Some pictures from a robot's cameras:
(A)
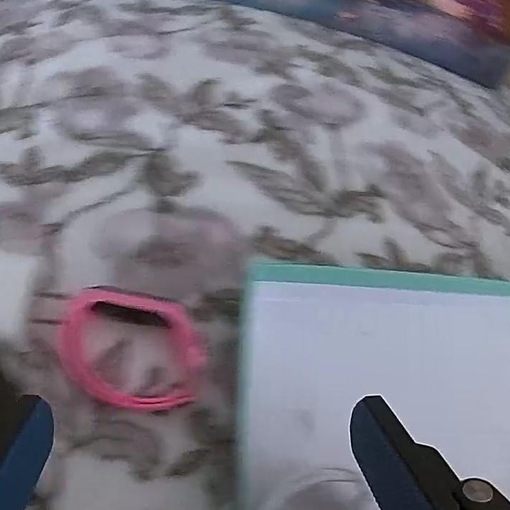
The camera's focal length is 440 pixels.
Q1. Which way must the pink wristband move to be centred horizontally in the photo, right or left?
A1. Right

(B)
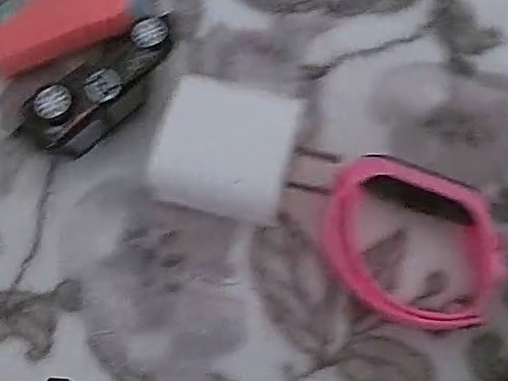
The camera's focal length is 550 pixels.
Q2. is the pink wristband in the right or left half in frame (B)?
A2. Right

